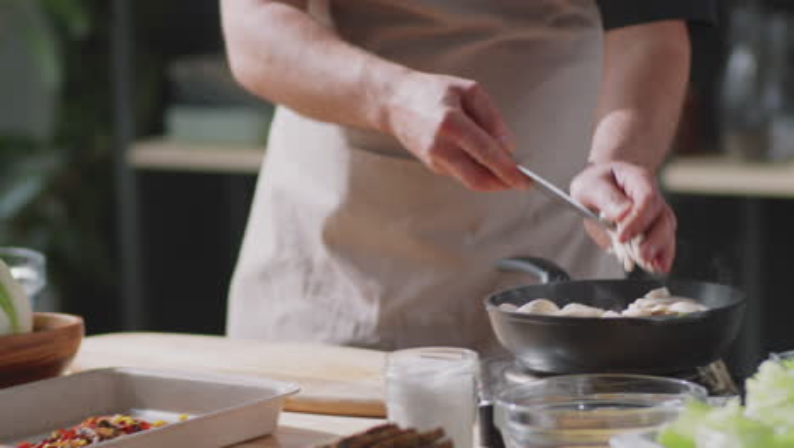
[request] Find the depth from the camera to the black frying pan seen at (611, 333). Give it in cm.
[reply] 201.9 centimeters
